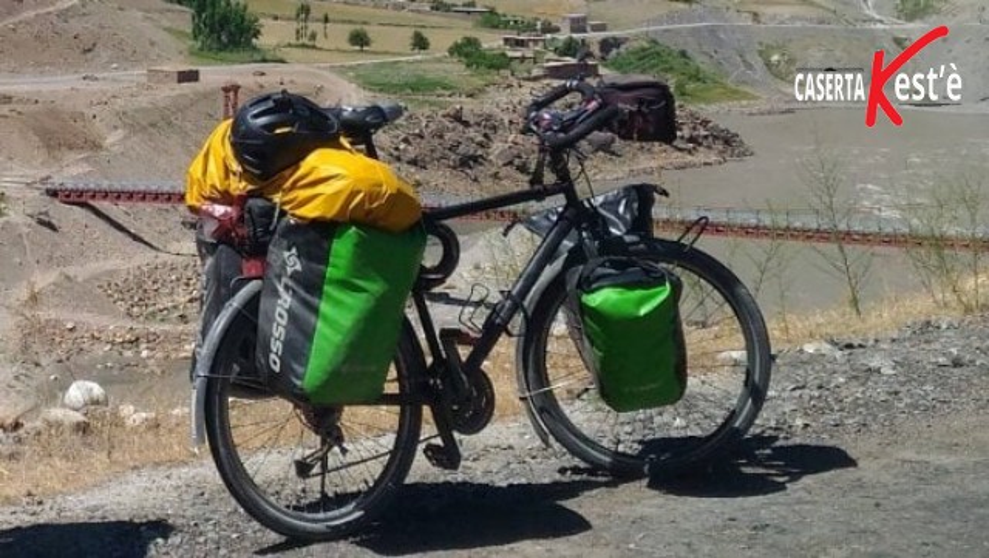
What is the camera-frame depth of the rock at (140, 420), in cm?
907.0
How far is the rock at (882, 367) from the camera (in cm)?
731.4
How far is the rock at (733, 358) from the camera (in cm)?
647.7
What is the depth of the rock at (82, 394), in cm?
1489.8
